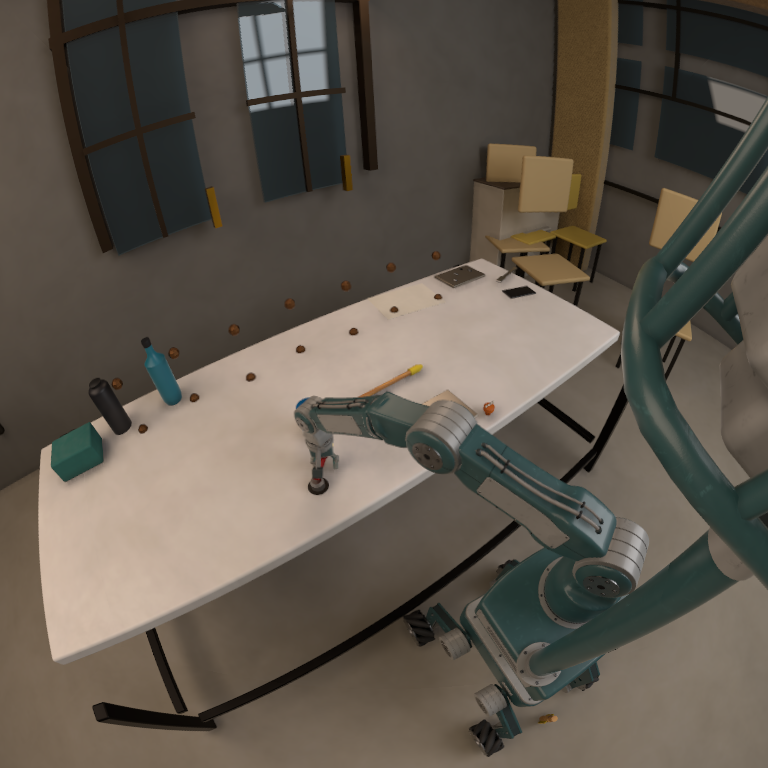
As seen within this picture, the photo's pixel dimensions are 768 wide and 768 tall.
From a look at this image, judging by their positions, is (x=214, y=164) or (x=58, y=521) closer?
(x=58, y=521)

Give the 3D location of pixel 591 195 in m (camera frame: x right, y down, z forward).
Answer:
(1.912, -1.737, 2.938)

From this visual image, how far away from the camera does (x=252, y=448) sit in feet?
3.525

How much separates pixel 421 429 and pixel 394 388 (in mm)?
655

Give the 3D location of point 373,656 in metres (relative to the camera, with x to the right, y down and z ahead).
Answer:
(-0.040, 1.042, 1.234)

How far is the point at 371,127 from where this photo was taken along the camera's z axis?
6.601ft

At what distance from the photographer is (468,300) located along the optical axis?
162.5cm

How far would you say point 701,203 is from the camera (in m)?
0.145

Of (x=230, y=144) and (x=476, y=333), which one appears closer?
(x=476, y=333)

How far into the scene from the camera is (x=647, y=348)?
0.406 feet

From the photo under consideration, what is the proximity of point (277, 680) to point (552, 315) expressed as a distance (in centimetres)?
175.2

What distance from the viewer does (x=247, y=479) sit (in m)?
0.993

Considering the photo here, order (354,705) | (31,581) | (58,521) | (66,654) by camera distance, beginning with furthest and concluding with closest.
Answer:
(31,581), (354,705), (58,521), (66,654)

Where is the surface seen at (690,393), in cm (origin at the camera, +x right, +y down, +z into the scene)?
(216.6, 6.7, 215.2)

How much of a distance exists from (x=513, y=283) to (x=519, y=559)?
1261mm

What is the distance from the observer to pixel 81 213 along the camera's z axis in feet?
4.680

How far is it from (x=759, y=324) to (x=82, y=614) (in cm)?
124.3

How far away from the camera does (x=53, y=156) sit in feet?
3.829

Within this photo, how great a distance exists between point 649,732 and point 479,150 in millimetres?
3738

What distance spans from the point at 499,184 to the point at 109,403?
9.594 feet

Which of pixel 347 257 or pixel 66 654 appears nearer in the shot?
pixel 66 654

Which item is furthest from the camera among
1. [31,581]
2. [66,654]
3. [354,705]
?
[31,581]

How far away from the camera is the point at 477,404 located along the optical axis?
3.821 ft
